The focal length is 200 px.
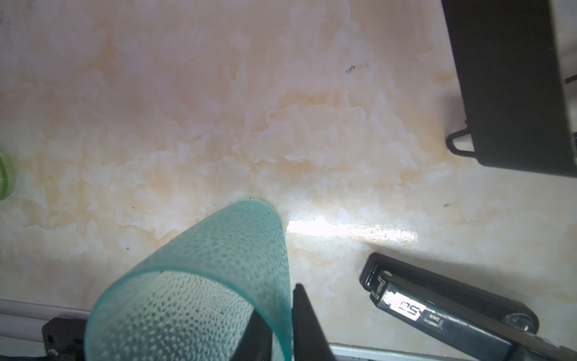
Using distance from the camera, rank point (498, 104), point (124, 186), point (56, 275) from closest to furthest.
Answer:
point (498, 104)
point (124, 186)
point (56, 275)

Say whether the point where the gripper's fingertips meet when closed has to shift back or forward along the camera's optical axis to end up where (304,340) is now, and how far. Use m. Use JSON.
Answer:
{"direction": "back", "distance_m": 0.033}

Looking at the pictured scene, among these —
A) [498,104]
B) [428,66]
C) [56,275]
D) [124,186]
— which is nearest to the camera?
[498,104]

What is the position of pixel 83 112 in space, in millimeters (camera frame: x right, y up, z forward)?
(-173, 55, 175)

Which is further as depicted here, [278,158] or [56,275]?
[56,275]

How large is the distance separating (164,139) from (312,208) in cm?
14.0

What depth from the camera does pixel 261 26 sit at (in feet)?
0.500

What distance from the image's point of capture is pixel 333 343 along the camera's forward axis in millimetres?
199

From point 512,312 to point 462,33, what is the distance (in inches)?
8.18

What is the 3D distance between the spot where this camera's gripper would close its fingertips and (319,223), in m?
0.090

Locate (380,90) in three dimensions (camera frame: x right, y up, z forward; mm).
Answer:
(76, 65, 154)

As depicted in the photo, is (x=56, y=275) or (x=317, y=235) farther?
(x=56, y=275)

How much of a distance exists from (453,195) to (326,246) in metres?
0.112

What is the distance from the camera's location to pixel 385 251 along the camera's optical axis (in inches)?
7.01

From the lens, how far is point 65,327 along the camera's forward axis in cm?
21.4

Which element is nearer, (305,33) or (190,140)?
(305,33)

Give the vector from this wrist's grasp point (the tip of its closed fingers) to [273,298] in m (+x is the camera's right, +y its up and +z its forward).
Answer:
(-0.003, 0.010, -0.021)

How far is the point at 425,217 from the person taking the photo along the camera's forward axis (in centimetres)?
17.0

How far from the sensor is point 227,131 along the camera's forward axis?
16.9 centimetres

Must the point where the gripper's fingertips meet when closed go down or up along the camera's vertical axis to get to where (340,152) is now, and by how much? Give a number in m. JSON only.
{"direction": "up", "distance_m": 0.072}

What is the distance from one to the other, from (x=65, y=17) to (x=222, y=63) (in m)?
0.131

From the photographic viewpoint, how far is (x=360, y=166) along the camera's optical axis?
166mm

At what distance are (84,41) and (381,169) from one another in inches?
10.32

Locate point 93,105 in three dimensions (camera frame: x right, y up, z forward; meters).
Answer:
(-0.162, 0.061, 0.173)

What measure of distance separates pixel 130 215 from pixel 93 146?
0.217ft

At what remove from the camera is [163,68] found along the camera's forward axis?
0.536 ft

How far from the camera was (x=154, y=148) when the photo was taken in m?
0.177
